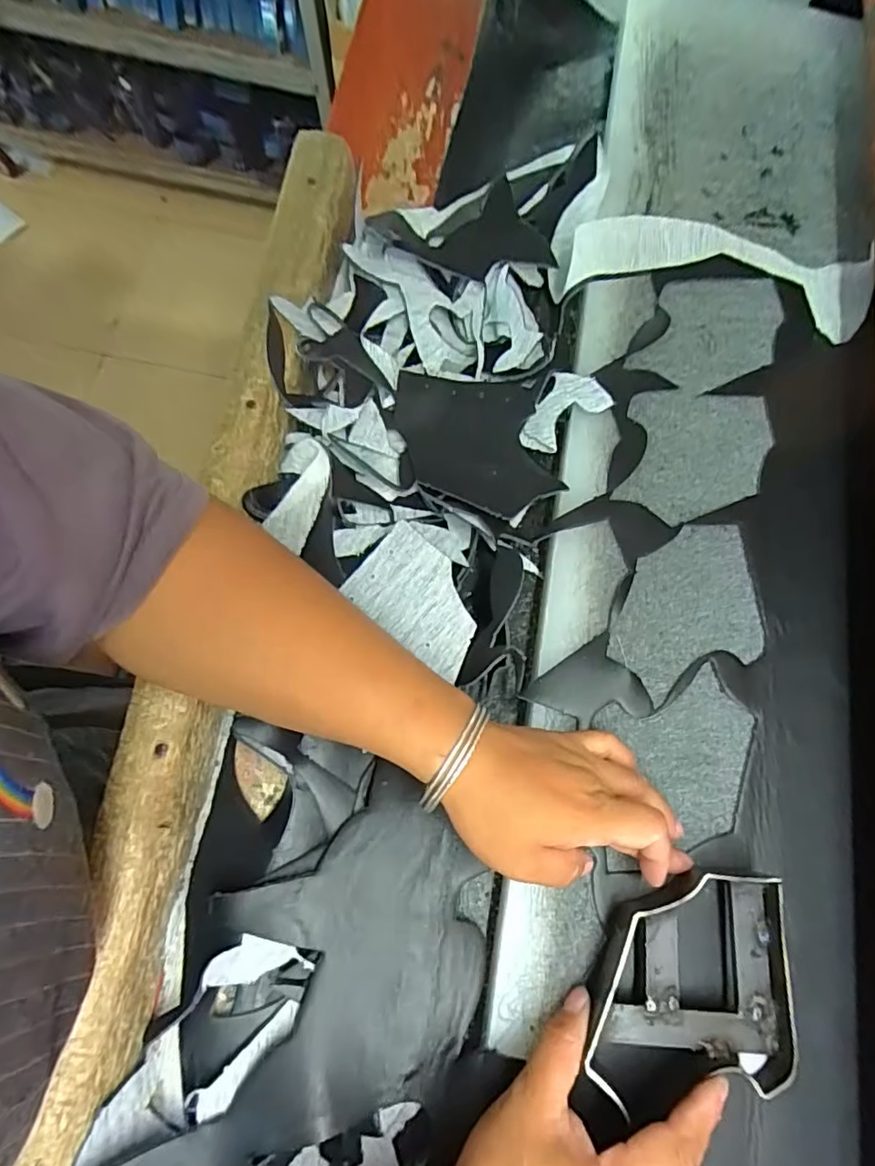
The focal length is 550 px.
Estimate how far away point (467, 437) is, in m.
0.399
